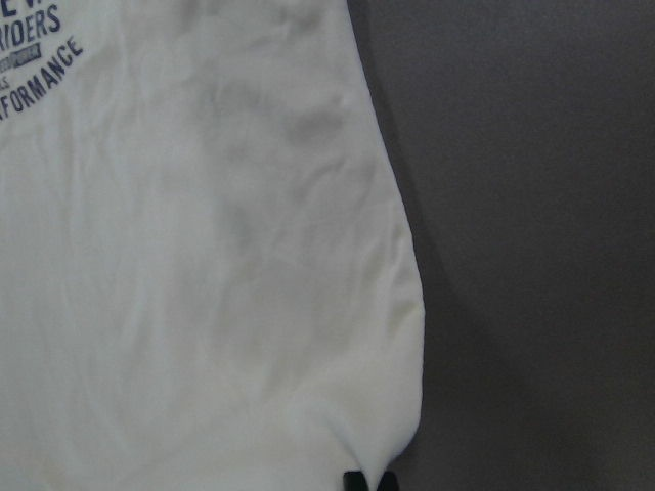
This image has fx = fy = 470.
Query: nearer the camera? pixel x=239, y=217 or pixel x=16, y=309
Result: Pixel x=239, y=217 is the nearer one.
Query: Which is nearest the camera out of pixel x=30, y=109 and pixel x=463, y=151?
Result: Looks like pixel x=463, y=151.
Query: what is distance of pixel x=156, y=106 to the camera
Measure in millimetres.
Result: Depth: 210 mm.
